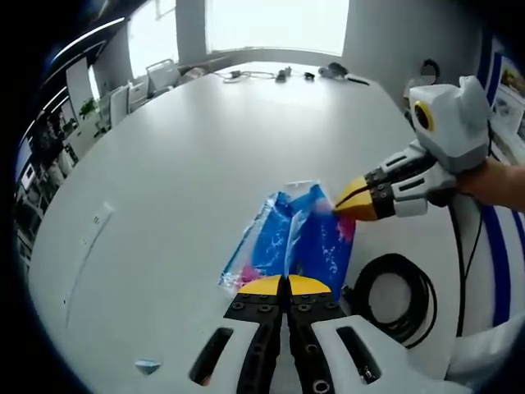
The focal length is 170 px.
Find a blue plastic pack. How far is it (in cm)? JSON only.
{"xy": [296, 235], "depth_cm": 14.1}
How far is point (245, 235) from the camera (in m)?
0.169
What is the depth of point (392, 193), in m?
0.133
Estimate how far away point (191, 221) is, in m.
0.193
